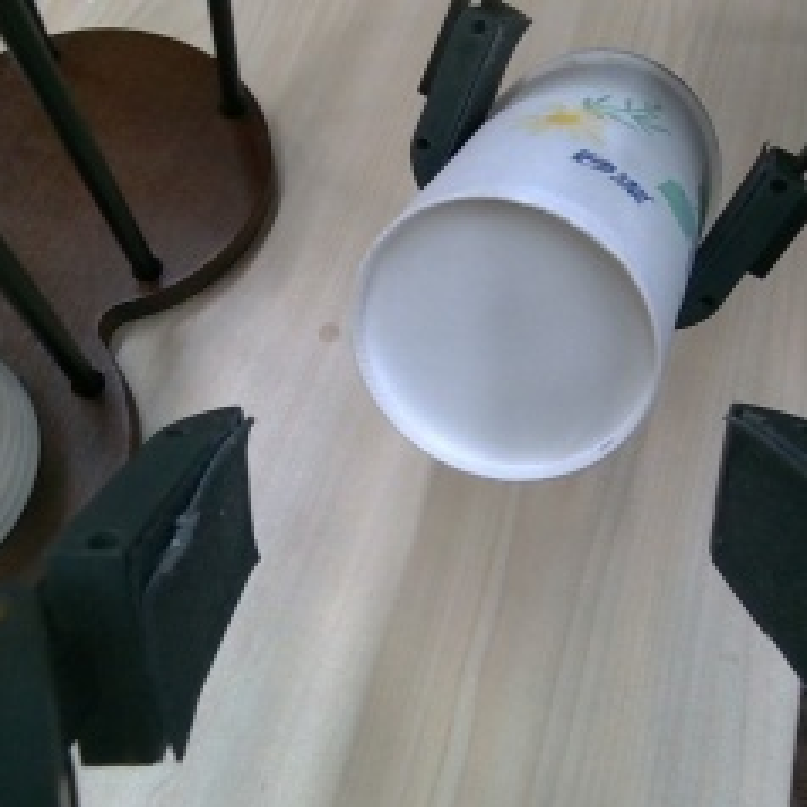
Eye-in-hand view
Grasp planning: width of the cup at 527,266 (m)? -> 0.048 meters
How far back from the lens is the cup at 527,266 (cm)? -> 11.6 centimeters
